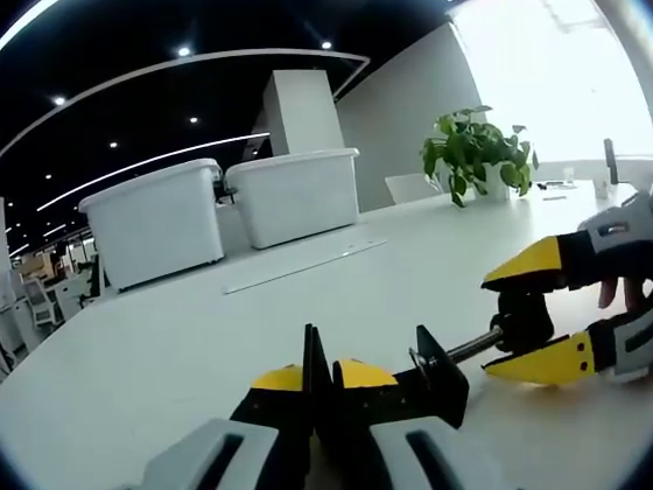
- Depth to point (x=155, y=238), please.
Options: 53.0 cm | 79.7 cm
- 53.0 cm
- How much further away from here is point (x=300, y=303) than point (x=524, y=270)?
Options: 17.3 cm | 9.6 cm | 31.2 cm | 56.1 cm
- 17.3 cm
- What's the distance to point (x=405, y=298) from the camera position?
Options: 22.3 cm | 32.8 cm | 48.1 cm | 70.6 cm
- 22.3 cm
- which one is more distant point (x=505, y=312) or point (x=151, y=373)
Options: point (x=151, y=373) | point (x=505, y=312)
- point (x=151, y=373)
- Looking at this photo, what's the depth of point (x=392, y=172)?
Options: 327.1 cm | 164.1 cm
- 327.1 cm
